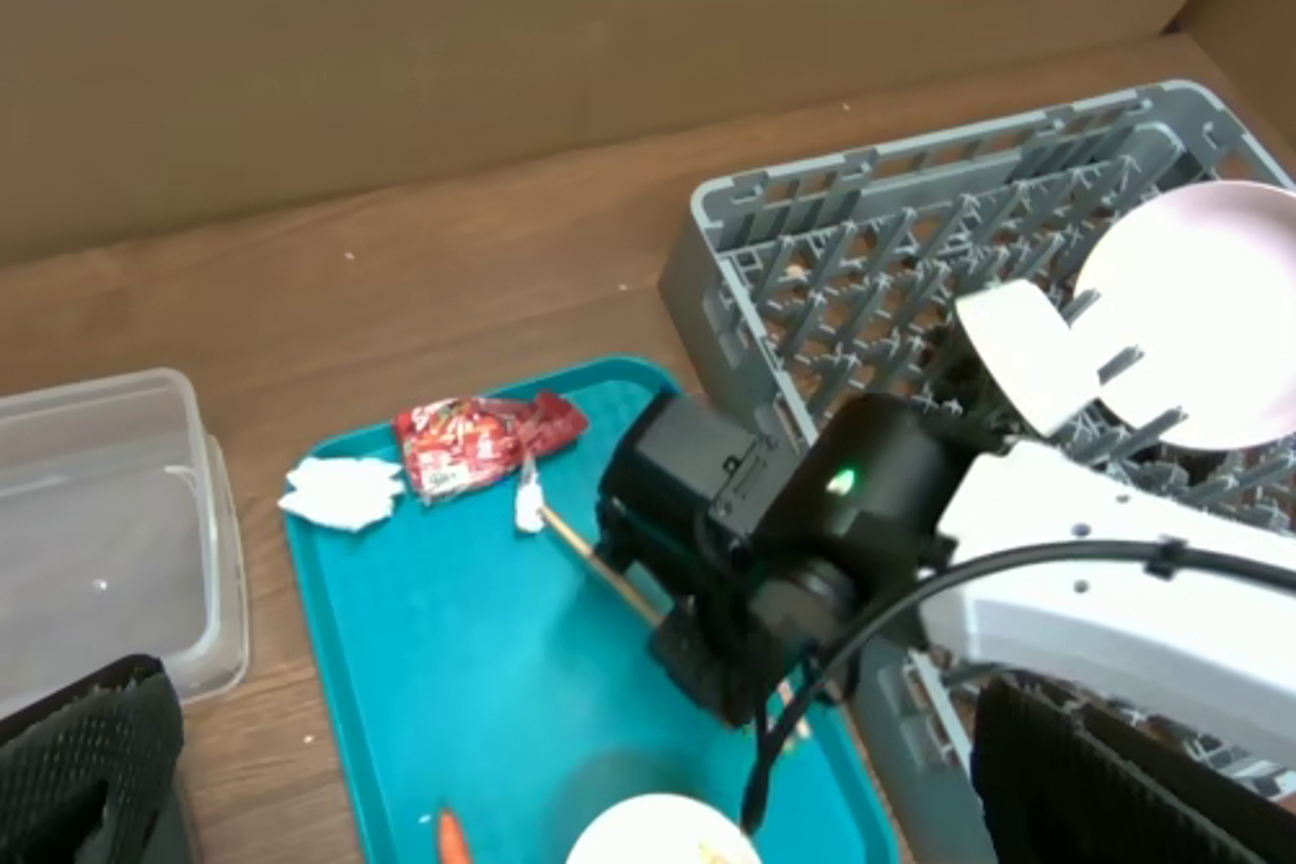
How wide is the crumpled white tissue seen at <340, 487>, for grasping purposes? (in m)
Just about 0.048 m.

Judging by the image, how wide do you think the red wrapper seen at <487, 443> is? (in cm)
I'd estimate 6.0 cm.

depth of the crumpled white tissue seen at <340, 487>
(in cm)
Approximately 56.4 cm.

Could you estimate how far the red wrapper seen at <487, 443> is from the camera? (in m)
0.601 m or so.

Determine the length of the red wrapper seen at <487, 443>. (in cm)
Best guess, 13.5 cm.

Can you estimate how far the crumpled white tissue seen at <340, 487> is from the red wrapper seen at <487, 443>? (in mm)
roughly 106 mm

